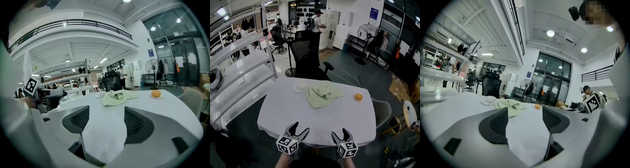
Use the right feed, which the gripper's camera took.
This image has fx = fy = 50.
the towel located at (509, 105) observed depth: 0.44 meters
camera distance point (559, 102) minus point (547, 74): -0.79 meters
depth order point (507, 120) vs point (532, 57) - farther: point (532, 57)
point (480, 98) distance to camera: 0.40 meters
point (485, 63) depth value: 4.32 meters
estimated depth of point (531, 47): 3.93 meters
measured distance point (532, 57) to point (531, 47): 1.20 meters
